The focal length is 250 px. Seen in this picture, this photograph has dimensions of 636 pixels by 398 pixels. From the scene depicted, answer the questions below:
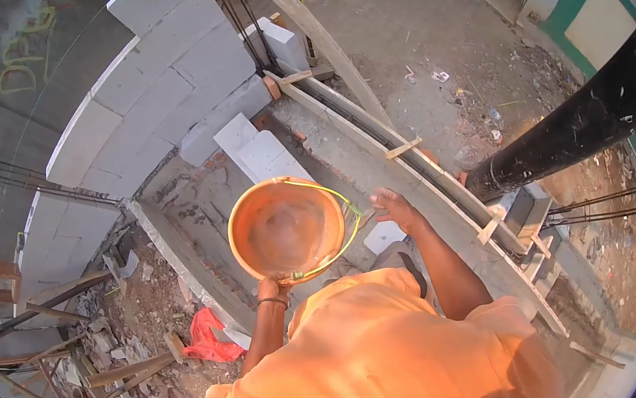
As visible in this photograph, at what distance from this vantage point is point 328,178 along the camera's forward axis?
1.469 m

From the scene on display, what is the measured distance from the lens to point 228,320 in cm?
100.3

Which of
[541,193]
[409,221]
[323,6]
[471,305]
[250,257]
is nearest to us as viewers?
[471,305]

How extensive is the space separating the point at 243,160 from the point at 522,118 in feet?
5.974

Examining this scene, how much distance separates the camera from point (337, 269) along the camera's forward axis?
1.275 meters

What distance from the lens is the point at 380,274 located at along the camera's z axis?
572mm

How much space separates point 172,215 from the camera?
1.397m

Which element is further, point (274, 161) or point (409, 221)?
point (274, 161)

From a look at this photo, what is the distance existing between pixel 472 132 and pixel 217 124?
57.53 inches

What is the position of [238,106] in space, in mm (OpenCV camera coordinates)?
(-415, -485, 1205)

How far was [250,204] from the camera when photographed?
64.1cm

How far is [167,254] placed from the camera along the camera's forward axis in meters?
1.094

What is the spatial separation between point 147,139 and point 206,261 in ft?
2.421

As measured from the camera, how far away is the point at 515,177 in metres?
0.772

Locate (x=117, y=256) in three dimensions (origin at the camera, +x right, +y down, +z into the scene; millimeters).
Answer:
(-1363, 407, 1265)

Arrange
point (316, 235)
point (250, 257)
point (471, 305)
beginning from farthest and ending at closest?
point (316, 235) → point (250, 257) → point (471, 305)

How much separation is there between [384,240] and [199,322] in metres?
1.049

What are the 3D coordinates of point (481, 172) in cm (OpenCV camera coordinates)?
(80.3, -12.3, 103.5)

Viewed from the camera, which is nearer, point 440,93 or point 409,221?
point 409,221

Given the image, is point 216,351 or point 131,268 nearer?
point 216,351

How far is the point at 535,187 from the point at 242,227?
4.826 ft

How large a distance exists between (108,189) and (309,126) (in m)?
1.169

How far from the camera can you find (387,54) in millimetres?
1466
